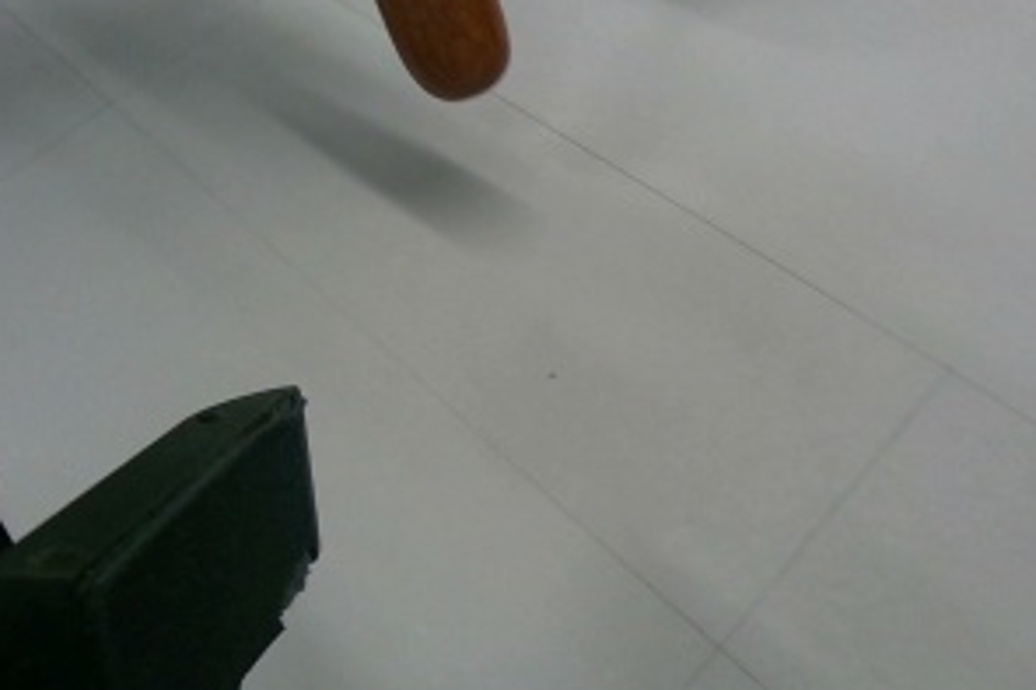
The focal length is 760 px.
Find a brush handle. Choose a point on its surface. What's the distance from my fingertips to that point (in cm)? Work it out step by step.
Where the fingertips would meet: pixel (667, 422), depth ≈ 11.2 cm
Brush handle: pixel (435, 22), depth ≈ 19.6 cm
Forward = object depth - fingertip depth = 19.6 - 11.2 = 8.4 cm
Right of the fingertips ≈ -5.3 cm
Down from the fingertips ≈ -9.8 cm
Total distance = sqrt(forward^2 + right^2 + down^2) = sqrt(8.4^2 + (-5.3)^2 + (-9.8)^2) = 14.0 cm
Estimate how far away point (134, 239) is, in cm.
26.1
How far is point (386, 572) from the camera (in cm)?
19.4
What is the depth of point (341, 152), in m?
0.27
